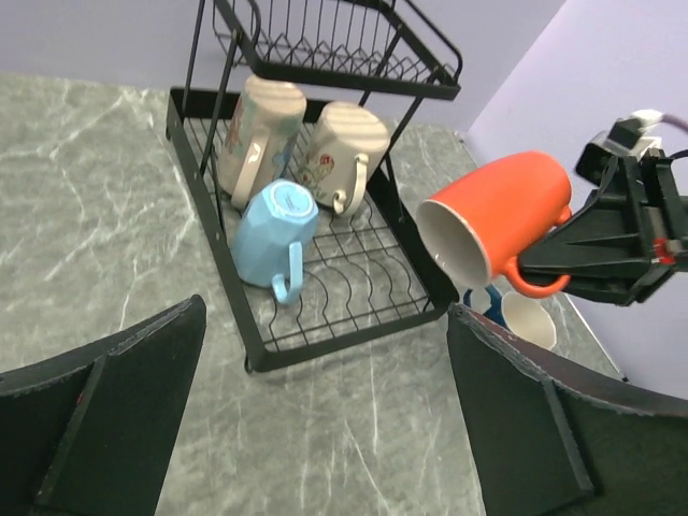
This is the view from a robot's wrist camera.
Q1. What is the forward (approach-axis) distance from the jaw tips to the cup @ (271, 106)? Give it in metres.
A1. 0.349 m.

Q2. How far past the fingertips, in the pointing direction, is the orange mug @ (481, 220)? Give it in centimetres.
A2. 12.7 cm.

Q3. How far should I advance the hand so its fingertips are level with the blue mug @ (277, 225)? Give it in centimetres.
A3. 21.9 cm.

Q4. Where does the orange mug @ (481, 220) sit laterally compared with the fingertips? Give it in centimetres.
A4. Right: 10.0 cm.

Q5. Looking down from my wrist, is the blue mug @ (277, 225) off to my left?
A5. Yes.

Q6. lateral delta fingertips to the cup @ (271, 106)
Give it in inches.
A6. Left: 3.1 in.

